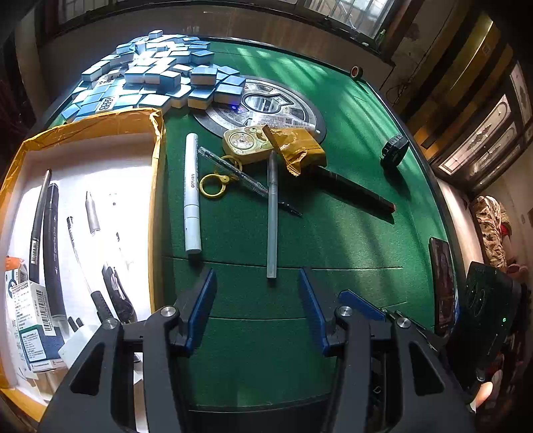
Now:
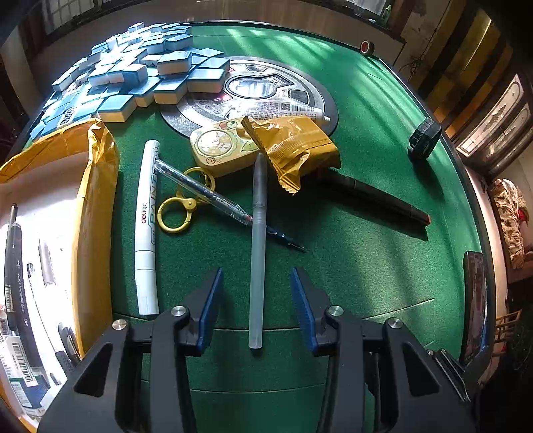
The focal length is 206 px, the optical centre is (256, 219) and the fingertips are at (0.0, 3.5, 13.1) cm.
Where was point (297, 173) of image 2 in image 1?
[299, 164]
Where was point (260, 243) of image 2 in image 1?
[274, 207]
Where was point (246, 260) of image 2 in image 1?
[263, 219]
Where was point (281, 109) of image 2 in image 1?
[285, 123]
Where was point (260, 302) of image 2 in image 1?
[274, 247]
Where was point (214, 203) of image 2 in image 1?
[242, 180]
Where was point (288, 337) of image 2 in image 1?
[293, 275]
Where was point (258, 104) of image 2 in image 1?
[268, 117]
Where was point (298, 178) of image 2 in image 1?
[299, 167]
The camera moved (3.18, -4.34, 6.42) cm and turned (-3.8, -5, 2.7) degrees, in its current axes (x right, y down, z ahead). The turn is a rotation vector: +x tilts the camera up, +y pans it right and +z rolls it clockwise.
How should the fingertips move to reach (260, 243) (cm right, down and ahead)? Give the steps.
Match in image 1: (274, 207)
Lens distortion: small
Corrected for the turn = (274, 207) rotated by (3.8, 5, -2.7) degrees = (292, 192)
Shift in y = 192 - 243 = -51 px
Pixels from centre = 192 - 219 = -27 px
Depth = (focal length * move down - pixels from centre * move ahead) / shift = (206 * (-4.34) - (-27) * 6.42) / (-51) = (-894.04 - (-173.34)) / (-51) = -720.7 / (-51) = 14.1 cm
Right of the camera = (x - centre x) * depth / focal length = (260 - 256) * 14.1 / 206 = 0.3 cm
Down from the camera = (y - centre y) * depth / focal length = (243 - 219) * 14.1 / 206 = 1.6 cm
From the fingertips = (right, down, depth) - fingertips = (0.3, 1.6, 14.1) - (0.0, 3.5, 13.1) = (0.3, -1.9, 1.0) cm
Between the fingers? maybe
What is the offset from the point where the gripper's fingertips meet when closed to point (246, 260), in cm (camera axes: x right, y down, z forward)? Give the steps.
Match in image 1: (263, 219)
Lens distortion: small
Corrected for the turn = (263, 219) rotated by (3.8, 5, -2.7) degrees = (281, 205)
Shift in y = 205 - 260 = -55 px
Pixels from centre = 205 - 219 = -14 px
Depth = (focal length * move down - pixels from centre * move ahead) / shift = (206 * (-4.34) - (-14) * 6.42) / (-55) = (-894.04 - (-89.88)) / (-55) = -804.16 / (-55) = 14.6 cm
Right of the camera = (x - centre x) * depth / focal length = (246 - 256) * 14.6 / 206 = -0.7 cm
Down from the camera = (y - centre y) * depth / focal length = (260 - 219) * 14.6 / 206 = 2.9 cm
From the fingertips = (right, down, depth) - fingertips = (-0.7, 2.9, 14.6) - (0.0, 3.5, 13.1) = (-0.7, -0.6, 1.5) cm
Between the fingers? no
